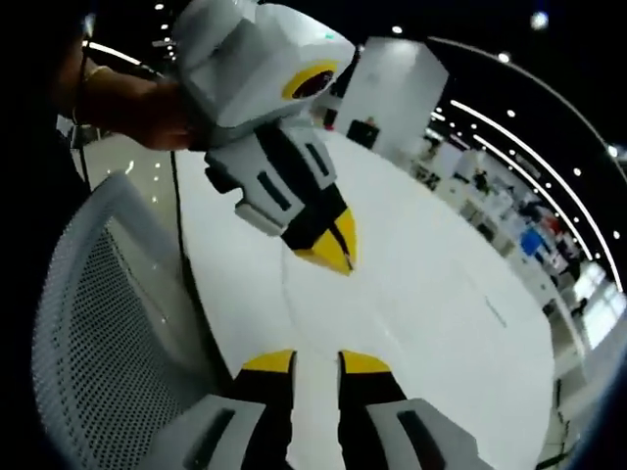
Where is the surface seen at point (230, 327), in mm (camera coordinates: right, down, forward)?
(-97, 87, 216)

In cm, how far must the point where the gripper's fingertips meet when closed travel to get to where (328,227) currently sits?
7.4

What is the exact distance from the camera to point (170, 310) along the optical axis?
19.9 cm

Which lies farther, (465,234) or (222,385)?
(465,234)

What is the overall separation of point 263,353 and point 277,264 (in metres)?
0.14

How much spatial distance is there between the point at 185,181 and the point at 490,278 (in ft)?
3.15

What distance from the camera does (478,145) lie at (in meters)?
3.29

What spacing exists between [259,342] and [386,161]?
4.397ft

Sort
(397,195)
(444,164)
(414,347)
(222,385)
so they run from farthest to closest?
(444,164), (397,195), (414,347), (222,385)

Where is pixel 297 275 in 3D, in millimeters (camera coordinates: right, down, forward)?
(-25, 35, 306)

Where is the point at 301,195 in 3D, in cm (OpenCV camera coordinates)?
(-0.9, -3.9, 13.9)

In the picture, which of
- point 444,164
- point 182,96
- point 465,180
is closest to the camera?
point 182,96

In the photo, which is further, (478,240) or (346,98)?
(346,98)

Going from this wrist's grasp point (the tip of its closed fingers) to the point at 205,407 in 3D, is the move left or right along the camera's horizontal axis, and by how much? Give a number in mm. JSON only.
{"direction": "left", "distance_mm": 45}

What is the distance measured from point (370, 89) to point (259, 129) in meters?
3.12

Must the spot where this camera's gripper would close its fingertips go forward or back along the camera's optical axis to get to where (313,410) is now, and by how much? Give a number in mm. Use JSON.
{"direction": "forward", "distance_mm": 45}

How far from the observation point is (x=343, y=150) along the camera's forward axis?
1.03 m

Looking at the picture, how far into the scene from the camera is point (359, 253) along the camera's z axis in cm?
39.0

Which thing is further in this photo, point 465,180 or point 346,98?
point 465,180

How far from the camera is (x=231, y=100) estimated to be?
63 mm

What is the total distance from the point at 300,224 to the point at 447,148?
8.591 ft

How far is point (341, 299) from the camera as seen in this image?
11.70 inches

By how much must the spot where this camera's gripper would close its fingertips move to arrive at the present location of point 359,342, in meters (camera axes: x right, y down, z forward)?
(0.047, 0.063, 0.124)

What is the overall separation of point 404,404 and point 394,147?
10.340 ft

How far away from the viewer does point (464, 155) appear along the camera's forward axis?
9.608 feet

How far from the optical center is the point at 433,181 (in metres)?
3.29

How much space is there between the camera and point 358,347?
0.25 m
